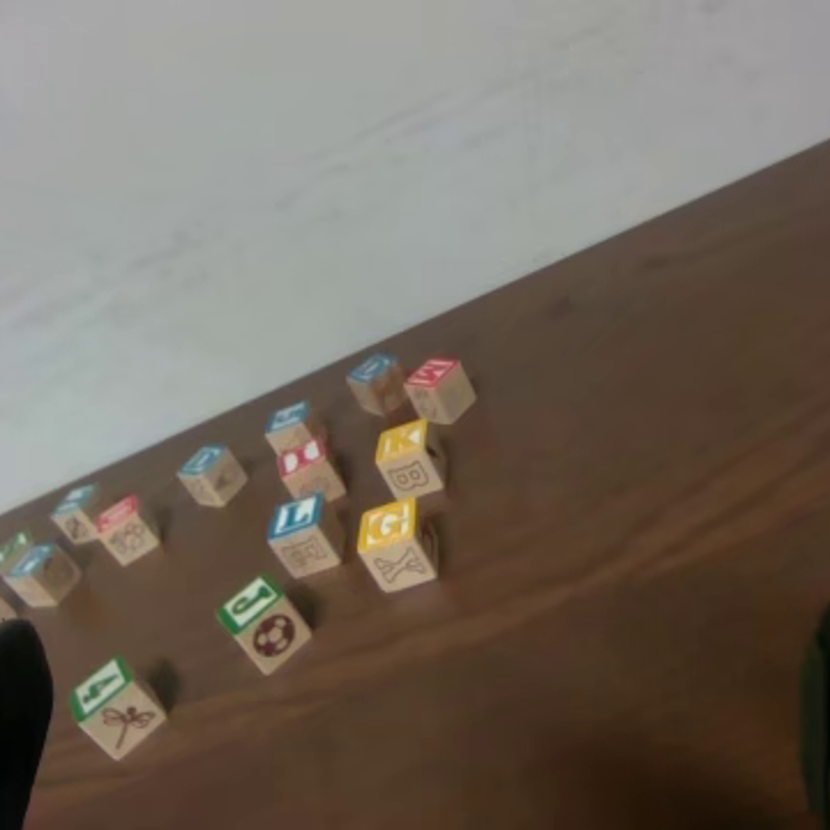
Looking at this photo, what's the depth of the cube at pixel (x=116, y=706)? Seen from the camera, the cube at pixel (x=116, y=706) lies at a depth of 34.9 centimetres.
Let's figure out how wide the cube at pixel (x=116, y=706) is. The cube at pixel (x=116, y=706) is roughly 3.2 centimetres across.
